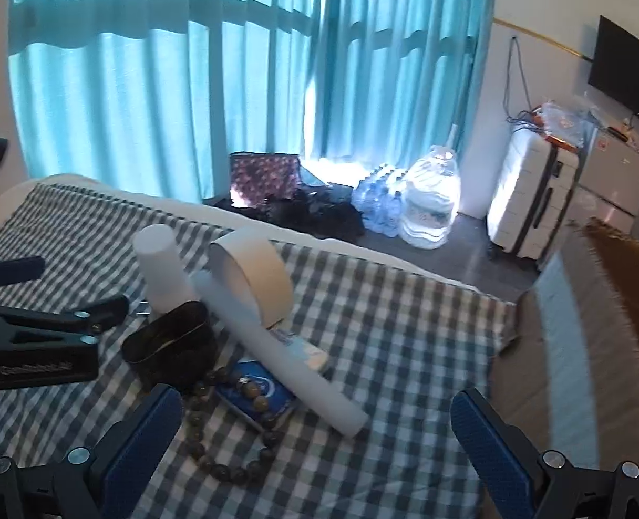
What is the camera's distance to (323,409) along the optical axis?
190 mm

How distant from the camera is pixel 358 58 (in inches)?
62.87

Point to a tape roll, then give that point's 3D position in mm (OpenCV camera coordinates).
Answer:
(256, 273), at (-42, 9, 215)

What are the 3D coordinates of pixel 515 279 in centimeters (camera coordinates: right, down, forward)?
(91.0, 7.2, 131.6)

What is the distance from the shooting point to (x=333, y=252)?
326mm

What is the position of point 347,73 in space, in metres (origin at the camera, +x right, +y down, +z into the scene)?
(0.159, -1.093, 1.671)

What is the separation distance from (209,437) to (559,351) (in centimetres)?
22.0

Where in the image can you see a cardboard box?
[634,320]

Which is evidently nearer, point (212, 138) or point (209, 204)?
point (212, 138)

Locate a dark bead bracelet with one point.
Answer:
[224,446]

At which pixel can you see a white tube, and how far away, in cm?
(282, 357), 21.1 cm

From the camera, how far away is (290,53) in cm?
144.4

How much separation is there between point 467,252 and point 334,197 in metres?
0.700

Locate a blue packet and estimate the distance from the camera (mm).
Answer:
[261,394], 196 mm

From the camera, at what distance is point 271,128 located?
1.607 metres

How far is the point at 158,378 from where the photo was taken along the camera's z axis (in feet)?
0.634

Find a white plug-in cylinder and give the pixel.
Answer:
(164, 268)

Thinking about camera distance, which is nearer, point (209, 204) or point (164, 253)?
point (164, 253)

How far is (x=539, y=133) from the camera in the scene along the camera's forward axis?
1.095 metres

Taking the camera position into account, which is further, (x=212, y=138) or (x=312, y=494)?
(x=212, y=138)

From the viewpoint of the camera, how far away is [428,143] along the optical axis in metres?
1.721

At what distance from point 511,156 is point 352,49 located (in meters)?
1.043

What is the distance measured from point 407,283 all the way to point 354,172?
174.7cm
